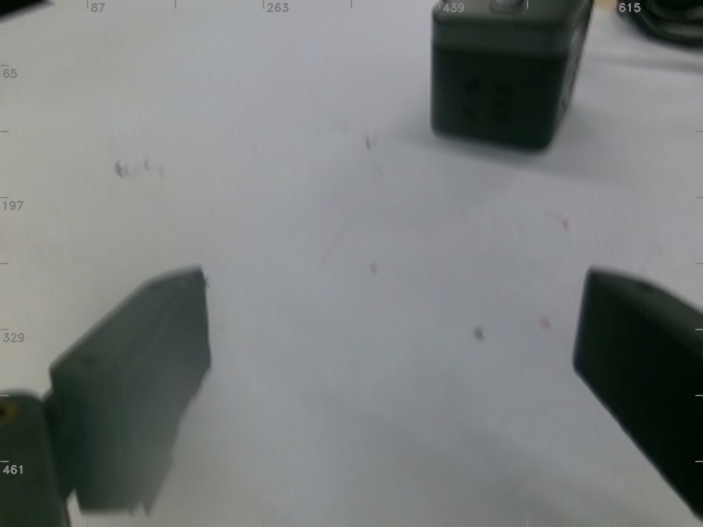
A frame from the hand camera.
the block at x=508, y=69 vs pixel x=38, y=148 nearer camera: The block at x=508, y=69
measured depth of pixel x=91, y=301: 183 millimetres
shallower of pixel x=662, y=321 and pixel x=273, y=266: Pixel x=662, y=321
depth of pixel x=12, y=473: 49 millimetres
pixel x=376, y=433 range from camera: 135 millimetres
